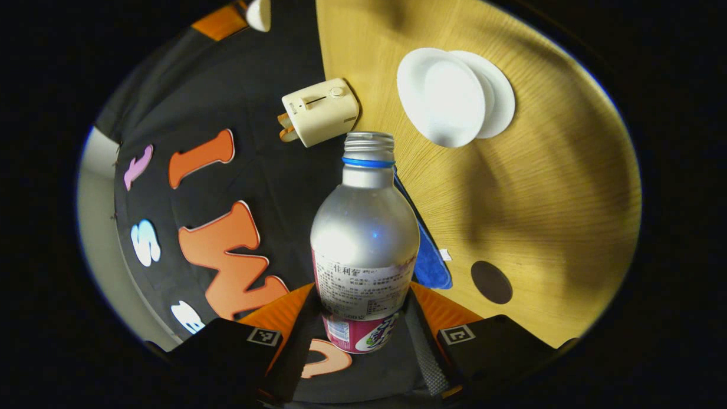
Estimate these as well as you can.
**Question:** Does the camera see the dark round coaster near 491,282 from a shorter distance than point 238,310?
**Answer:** yep

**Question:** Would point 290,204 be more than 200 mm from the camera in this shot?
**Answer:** yep

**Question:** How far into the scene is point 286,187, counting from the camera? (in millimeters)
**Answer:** 540 mm

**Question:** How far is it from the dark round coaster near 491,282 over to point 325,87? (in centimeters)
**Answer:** 51.2 cm

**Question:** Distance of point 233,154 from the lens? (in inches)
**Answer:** 18.1 in

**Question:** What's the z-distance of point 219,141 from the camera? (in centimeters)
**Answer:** 43.0 cm

